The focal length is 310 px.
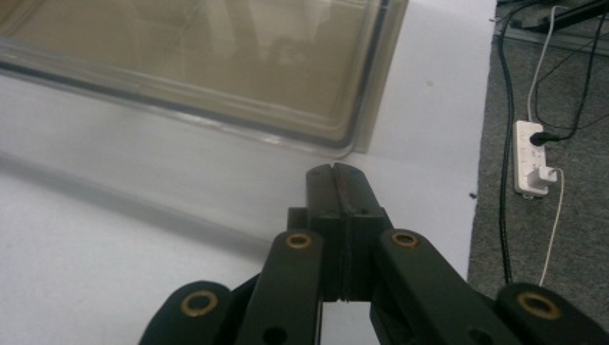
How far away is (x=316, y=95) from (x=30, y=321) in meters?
0.171

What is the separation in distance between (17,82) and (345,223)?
229 millimetres

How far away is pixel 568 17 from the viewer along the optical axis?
3.456ft

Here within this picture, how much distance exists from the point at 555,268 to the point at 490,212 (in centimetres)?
19.5

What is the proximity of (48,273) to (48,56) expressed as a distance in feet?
0.472

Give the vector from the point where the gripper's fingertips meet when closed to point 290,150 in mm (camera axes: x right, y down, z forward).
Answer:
(-15, -20, 51)

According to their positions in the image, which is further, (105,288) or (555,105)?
(555,105)

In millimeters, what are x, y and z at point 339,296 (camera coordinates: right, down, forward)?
(10, 33, 84)

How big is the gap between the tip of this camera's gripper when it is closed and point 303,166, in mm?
49

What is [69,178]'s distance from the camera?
0.534 ft

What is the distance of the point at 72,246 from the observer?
14.7cm

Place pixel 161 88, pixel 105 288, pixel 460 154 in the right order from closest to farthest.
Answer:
pixel 105 288
pixel 460 154
pixel 161 88

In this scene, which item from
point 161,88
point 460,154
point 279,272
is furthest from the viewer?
point 161,88

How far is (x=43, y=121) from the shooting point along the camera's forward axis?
179 millimetres

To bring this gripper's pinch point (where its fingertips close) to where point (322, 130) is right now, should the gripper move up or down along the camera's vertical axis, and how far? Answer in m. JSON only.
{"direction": "up", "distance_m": 0.031}

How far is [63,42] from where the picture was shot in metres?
0.205

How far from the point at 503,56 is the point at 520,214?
58.0 centimetres

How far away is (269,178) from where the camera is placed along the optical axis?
0.514 ft

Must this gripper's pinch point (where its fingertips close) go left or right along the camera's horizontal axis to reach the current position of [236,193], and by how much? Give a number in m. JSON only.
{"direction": "left", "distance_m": 0.042}

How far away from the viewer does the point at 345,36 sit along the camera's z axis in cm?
19.4

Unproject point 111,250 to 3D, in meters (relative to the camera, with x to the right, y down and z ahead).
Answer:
(-0.090, 0.036, 0.145)

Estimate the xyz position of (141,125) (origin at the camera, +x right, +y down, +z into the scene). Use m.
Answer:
(-0.091, -0.027, 0.174)

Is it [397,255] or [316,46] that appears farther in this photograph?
[316,46]

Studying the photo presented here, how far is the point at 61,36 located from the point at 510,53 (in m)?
1.287

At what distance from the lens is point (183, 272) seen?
13.9 centimetres

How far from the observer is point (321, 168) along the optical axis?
0.136m

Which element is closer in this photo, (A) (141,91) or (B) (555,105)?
(A) (141,91)
